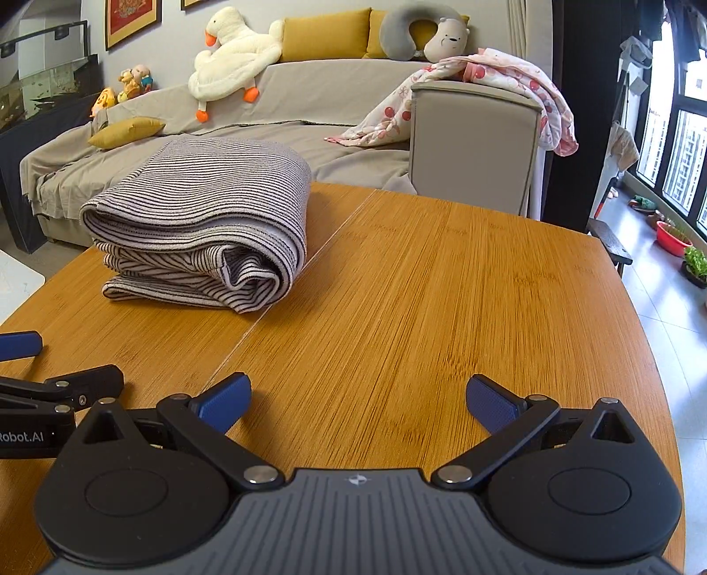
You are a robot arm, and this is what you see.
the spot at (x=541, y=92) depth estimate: 51.8 cm
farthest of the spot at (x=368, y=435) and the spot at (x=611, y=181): the spot at (x=611, y=181)
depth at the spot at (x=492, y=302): 20.7 cm
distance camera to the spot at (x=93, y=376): 11.3 cm
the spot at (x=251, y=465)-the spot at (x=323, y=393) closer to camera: the spot at (x=251, y=465)
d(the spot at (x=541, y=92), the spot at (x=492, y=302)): 62.0 cm
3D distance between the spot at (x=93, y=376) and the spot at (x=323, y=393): 11.4 cm
